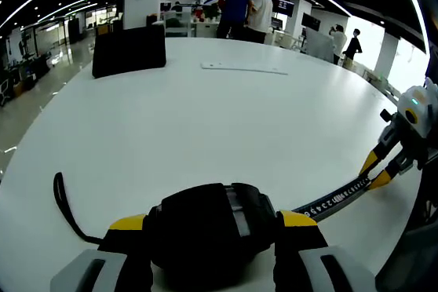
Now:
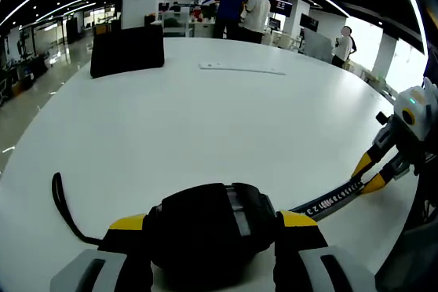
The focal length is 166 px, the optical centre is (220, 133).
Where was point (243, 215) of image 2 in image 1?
[243, 215]
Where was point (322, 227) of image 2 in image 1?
[322, 227]
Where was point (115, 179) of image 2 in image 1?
[117, 178]
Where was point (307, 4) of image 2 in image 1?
[309, 3]
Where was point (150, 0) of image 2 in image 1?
[151, 0]
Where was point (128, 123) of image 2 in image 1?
[129, 123]
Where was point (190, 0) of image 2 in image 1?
[192, 0]
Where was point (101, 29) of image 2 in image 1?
[103, 29]
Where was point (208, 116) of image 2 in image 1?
[209, 116]
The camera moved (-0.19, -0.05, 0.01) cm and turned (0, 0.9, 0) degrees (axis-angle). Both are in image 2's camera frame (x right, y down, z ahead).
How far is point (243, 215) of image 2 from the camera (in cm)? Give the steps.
Match in image 1: (243, 215)
Lens distortion: too large to triangulate
Estimated depth ~ 8.2 cm
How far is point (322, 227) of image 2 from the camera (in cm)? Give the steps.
Match in image 1: (322, 227)
Lens distortion: too large to triangulate
Estimated depth ~ 14.1 cm
